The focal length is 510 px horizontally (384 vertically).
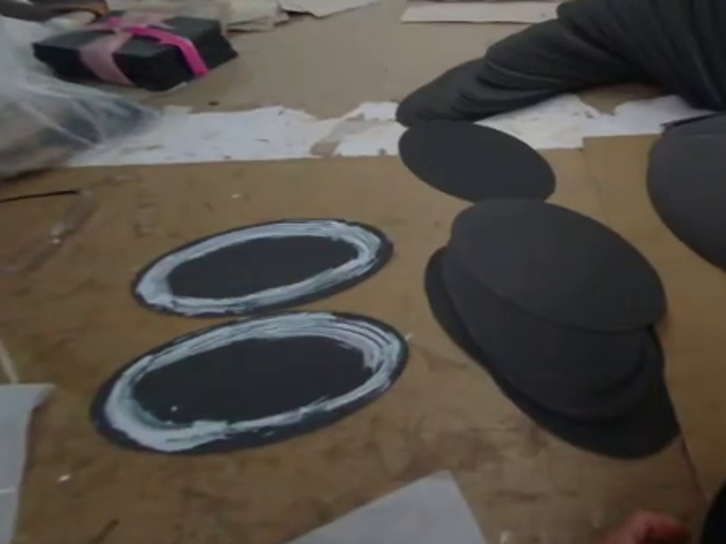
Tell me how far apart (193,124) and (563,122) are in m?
0.507

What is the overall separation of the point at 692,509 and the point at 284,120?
29.23 inches

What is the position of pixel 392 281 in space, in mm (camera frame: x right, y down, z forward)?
(31, 12, 547)

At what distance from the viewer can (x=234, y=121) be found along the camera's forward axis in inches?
31.19

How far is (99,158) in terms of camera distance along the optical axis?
0.794 meters

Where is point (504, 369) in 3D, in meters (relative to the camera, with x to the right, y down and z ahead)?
(0.116, 0.110, 0.440)

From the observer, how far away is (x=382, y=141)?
686 mm

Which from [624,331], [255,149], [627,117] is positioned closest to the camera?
[624,331]

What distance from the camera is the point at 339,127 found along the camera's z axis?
2.402 feet

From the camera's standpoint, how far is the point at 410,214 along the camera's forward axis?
59.5cm

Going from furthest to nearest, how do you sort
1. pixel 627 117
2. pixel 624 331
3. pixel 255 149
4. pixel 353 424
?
pixel 255 149 > pixel 627 117 > pixel 353 424 > pixel 624 331

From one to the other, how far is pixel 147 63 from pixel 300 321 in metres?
0.606

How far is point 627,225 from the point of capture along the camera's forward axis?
19.15 inches

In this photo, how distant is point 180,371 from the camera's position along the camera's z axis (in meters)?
0.553

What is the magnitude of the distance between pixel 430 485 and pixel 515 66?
2.097ft

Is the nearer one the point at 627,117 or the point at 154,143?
the point at 627,117

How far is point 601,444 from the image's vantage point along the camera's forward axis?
0.390m

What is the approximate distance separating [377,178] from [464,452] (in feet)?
1.334

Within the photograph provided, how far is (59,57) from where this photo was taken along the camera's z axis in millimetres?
883

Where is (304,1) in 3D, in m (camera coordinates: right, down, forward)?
(-0.124, -0.693, 0.997)

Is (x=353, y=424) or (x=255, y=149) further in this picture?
(x=255, y=149)

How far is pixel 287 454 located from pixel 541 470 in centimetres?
19.6
